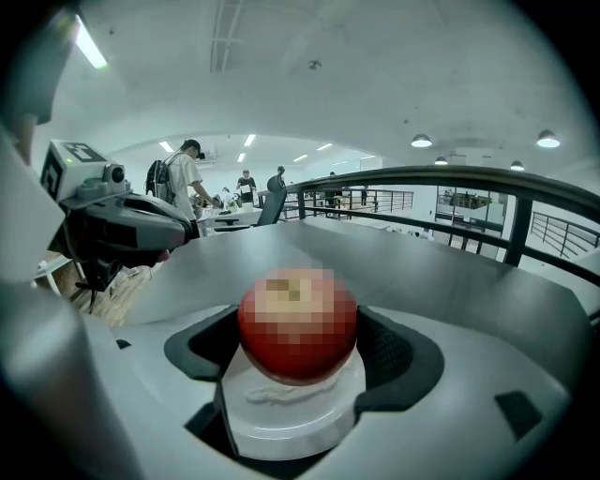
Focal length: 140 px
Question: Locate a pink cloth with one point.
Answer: no pink cloth in view

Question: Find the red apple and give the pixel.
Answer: (298, 322)

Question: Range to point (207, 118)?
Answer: 5.9 feet

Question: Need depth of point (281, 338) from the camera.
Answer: 0.2 feet

